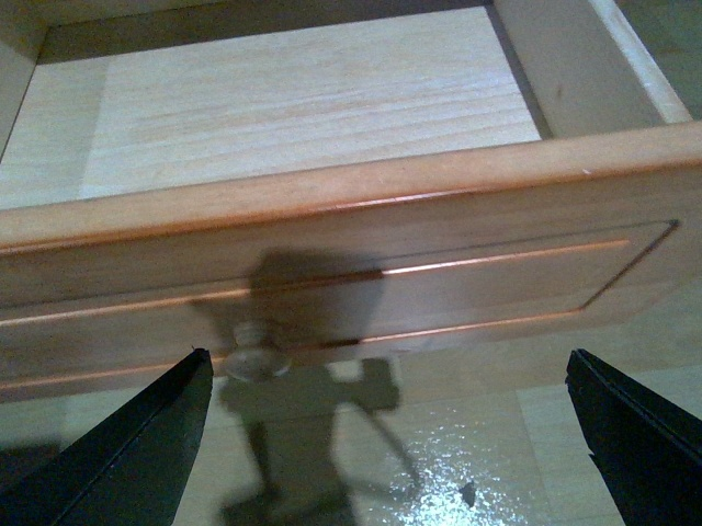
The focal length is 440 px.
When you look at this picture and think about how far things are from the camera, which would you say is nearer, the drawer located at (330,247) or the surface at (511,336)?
The drawer located at (330,247) is nearer the lens.

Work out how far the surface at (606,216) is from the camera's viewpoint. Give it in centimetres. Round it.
Depth: 12 cm.

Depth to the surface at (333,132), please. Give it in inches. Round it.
10 in, roughly.

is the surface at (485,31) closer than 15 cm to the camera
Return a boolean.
false

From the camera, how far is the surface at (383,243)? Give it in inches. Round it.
I'd say 5 in.

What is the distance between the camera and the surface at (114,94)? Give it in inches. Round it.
It's about 11 in away.

